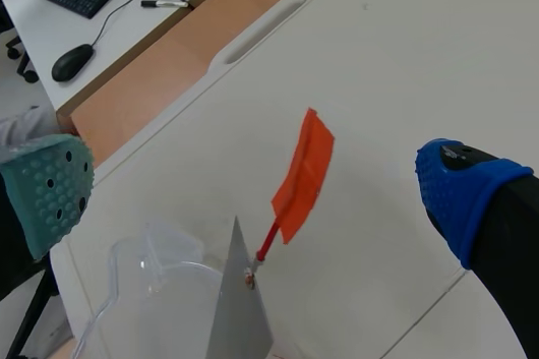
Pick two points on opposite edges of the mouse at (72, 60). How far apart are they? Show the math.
Physical span ~ 10.3 cm
Edges: (55, 80), (87, 43)
Apparent span = sqrt((87 - 55)**2 + (80 - 43)**2) = 49 px
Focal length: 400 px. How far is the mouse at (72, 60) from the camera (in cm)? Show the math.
Depth = focal length * physical span / apparent span = 400 * 10.3 / 49 = 84.1 cm
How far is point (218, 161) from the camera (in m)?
0.32
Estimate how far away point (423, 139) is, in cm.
26.8
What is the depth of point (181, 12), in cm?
83.0
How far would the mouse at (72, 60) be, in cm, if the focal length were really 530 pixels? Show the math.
Depth = focal length * physical span / apparent span = 530 * 10.3 / 49 = 111.4 cm
